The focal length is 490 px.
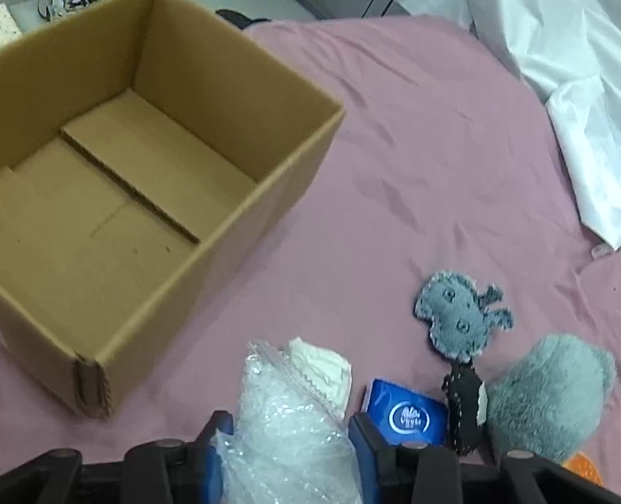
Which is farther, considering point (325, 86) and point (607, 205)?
point (607, 205)

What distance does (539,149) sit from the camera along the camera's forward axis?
53.0 cm

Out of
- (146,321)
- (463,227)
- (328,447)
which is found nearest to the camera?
(328,447)

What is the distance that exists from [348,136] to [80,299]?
247 mm

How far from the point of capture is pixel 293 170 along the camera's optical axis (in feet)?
0.772

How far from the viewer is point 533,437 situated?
0.243 meters

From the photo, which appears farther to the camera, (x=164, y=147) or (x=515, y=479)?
(x=164, y=147)

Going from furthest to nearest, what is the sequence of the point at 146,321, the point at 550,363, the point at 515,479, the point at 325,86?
the point at 325,86 → the point at 550,363 → the point at 146,321 → the point at 515,479

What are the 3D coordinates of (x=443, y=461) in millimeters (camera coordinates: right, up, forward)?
(28, -42, 89)

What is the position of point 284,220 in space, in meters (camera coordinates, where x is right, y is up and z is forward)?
(-0.018, 0.022, 0.325)

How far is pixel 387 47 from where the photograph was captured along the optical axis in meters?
0.507

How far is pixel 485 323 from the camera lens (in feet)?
1.063

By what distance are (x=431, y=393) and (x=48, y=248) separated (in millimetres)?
248

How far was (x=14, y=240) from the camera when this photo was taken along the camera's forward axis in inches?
9.37

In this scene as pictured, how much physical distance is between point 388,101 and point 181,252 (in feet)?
0.890

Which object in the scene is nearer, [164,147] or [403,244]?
[164,147]

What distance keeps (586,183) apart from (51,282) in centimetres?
55.3

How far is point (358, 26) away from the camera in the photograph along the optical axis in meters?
0.513

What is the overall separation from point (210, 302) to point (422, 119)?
0.961 feet

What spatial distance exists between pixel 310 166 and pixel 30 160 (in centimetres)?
17.6

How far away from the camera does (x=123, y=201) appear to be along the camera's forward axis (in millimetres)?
281

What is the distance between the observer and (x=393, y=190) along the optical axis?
37.0 centimetres

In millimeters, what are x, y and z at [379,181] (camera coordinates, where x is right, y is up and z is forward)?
(54, 55, 372)
